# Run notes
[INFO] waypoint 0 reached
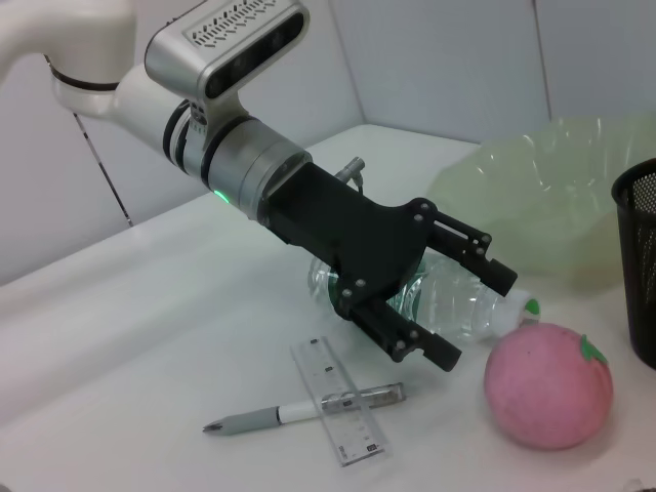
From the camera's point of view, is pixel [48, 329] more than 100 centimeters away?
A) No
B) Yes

A

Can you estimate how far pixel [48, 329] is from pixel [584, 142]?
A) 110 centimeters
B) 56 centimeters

B

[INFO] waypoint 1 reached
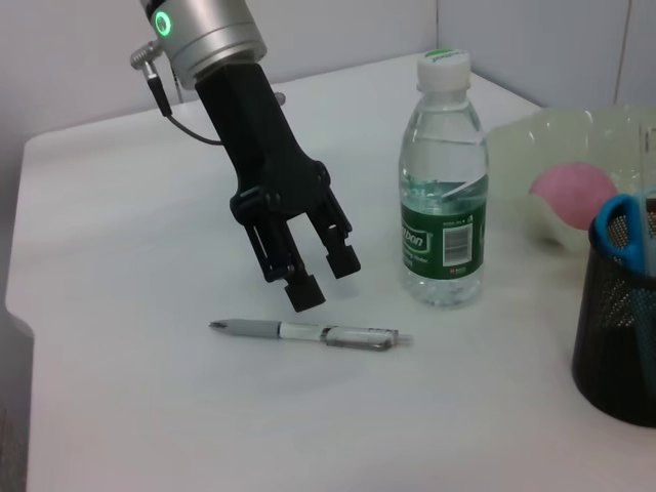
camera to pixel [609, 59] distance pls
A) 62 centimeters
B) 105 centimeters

A

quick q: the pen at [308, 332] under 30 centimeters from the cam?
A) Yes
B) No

B

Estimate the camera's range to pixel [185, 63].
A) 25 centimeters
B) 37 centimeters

B

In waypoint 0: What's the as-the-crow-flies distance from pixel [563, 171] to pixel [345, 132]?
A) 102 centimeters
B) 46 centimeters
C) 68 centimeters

B

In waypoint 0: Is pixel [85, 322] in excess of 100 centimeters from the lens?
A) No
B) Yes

A

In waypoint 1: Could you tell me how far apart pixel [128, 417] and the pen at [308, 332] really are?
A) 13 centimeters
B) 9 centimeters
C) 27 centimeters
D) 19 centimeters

A

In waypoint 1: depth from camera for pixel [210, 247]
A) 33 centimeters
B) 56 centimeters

B

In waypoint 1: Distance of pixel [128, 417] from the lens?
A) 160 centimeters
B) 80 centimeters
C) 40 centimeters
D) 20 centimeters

C

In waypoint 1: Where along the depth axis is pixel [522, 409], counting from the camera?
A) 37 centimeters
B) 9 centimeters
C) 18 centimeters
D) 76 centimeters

A

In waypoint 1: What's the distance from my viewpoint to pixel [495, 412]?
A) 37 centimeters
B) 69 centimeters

A

